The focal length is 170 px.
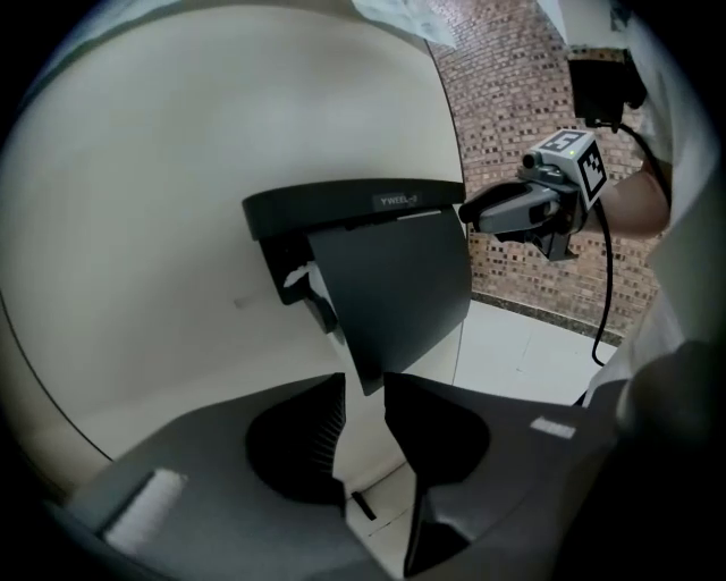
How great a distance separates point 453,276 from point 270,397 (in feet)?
0.498

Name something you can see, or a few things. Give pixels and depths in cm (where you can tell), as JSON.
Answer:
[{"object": "black holder", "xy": [352, 210], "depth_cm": 10.0}, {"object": "cream wall", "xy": [170, 170]}]

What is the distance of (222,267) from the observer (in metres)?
0.140

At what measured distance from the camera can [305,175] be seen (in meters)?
0.158

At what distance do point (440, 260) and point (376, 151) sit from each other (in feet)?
0.579

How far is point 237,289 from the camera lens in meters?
0.152

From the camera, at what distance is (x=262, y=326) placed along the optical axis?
171 mm

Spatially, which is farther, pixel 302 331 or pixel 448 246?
pixel 302 331

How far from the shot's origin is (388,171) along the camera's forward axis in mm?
208

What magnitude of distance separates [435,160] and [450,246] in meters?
0.230

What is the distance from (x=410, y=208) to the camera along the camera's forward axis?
11.1 cm

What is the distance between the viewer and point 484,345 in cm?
151.8

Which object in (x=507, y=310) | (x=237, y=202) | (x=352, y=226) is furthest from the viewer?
(x=507, y=310)

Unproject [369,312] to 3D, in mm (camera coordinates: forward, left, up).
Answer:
(98, -4, -14)

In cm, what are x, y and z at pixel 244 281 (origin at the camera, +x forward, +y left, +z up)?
(15.4, 12.0, 0.7)

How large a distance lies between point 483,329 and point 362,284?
2153mm

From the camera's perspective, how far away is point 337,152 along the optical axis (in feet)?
0.548

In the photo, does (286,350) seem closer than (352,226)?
No
